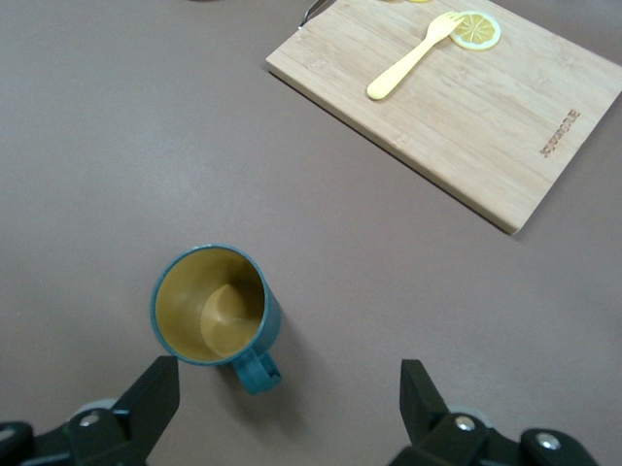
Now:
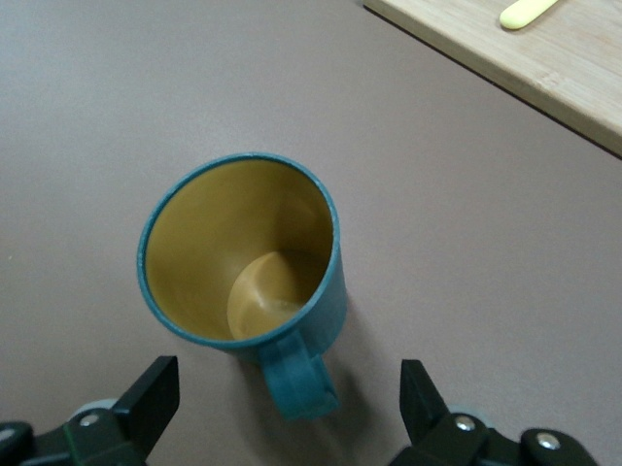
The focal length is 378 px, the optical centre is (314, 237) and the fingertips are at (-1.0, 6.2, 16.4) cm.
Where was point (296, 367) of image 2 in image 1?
[254, 367]
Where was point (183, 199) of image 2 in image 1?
[168, 277]
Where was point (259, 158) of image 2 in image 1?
[213, 248]
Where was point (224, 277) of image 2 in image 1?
[196, 309]
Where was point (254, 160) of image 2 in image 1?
[209, 248]
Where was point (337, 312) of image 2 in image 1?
[275, 327]
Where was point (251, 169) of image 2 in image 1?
[207, 252]
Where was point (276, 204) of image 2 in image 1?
[225, 262]
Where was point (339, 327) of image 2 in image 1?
[277, 331]
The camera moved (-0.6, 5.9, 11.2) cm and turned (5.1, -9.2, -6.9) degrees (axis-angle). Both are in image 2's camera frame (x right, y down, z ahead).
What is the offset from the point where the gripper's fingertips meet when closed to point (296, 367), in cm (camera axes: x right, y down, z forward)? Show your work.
Same point in image 1: (254, 367)
Lens distortion: small
Corrected for the turn = (254, 367) rotated by (-5.1, 9.2, 6.9) degrees = (297, 399)
Parallax in y = 399 - 367 = 32 px
Pixels from centre = 399 - 237 = 162 px
Depth = (focal length * move down - pixels from centre * move ahead) / parallax = (378 * 5.9 - 162 * 11.2) / 32 = (2230.2 - 1814.4) / 32 = 415.8 / 32 = 13.0 cm
Right of the camera = (x - centre x) * depth / focal length = (296 - 314) * 13.0 / 378 = -0.6 cm
Down from the camera = (y - centre y) * depth / focal length = (367 - 237) * 13.0 / 378 = 4.5 cm
Offset = (right, down, depth) - fingertips = (-0.6, 4.5, 13.0) - (-1.0, 6.2, 16.4) = (0.4, -1.7, -3.4) cm
Between the fingers? no
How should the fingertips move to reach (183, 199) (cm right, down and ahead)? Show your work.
Same point in image 1: (168, 277)
Lens distortion: small
Corrected for the turn = (168, 277) rotated by (-5.1, 9.2, 6.9) degrees = (227, 295)
Parallax in y = 295 - 199 = 96 px
Pixels from centre = 295 - 237 = 58 px
Depth = (focal length * move down - pixels from centre * move ahead) / parallax = (378 * 5.9 - 58 * 11.2) / 96 = (2230.2 - 649.6) / 96 = 1580.6 / 96 = 16.5 cm
Right of the camera = (x - centre x) * depth / focal length = (183 - 314) * 16.5 / 378 = -5.7 cm
Down from the camera = (y - centre y) * depth / focal length = (199 - 237) * 16.5 / 378 = -1.7 cm
Offset = (right, down, depth) - fingertips = (-5.7, -1.7, 16.5) - (-1.0, 6.2, 16.4) = (-4.7, -7.9, 0.1) cm
Between the fingers? no
